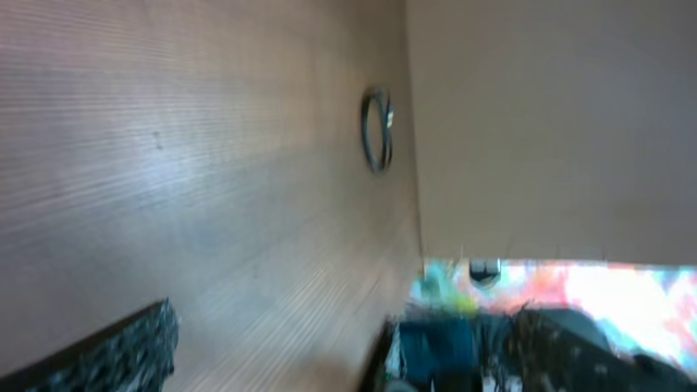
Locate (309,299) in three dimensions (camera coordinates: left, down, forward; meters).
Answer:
(0.040, 0.104, 0.359)

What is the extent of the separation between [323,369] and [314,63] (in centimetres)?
33.3

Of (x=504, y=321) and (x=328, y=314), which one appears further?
(x=504, y=321)

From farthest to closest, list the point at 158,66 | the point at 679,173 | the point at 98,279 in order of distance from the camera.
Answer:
the point at 679,173
the point at 158,66
the point at 98,279

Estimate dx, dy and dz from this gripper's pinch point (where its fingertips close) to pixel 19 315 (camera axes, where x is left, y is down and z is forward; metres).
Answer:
(0.127, 0.012, 0.040)

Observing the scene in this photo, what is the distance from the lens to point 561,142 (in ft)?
2.62

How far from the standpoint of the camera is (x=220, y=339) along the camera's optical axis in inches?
9.38

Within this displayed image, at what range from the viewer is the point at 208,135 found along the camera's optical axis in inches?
9.13

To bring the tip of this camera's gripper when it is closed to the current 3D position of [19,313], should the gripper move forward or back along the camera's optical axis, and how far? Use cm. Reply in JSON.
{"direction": "forward", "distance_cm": 4.0}

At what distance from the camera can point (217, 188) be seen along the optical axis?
23.9cm

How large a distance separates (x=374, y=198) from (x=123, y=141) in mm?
425

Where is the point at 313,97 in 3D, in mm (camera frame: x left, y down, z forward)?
(39, -106, 376)

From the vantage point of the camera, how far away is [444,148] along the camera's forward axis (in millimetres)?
894

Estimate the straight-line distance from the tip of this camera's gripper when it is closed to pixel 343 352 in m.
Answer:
0.38

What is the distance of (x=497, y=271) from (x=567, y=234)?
564 millimetres

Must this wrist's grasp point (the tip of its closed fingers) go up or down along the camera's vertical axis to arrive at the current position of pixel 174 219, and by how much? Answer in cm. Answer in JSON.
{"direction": "up", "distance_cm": 2.1}

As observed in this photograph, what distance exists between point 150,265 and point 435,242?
84.9 centimetres

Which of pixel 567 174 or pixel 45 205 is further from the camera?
pixel 567 174

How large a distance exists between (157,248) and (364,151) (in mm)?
372

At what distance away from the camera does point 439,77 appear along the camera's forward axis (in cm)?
85.7

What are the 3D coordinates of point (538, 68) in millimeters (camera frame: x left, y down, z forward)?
(-419, -286, 777)

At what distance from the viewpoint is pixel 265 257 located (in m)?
0.29

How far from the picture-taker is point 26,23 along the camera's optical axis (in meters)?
0.14

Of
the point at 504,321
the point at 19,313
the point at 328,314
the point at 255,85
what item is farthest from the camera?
the point at 504,321

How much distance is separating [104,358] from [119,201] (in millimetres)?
129

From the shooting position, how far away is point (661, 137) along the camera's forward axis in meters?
0.73

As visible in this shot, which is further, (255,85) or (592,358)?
(255,85)
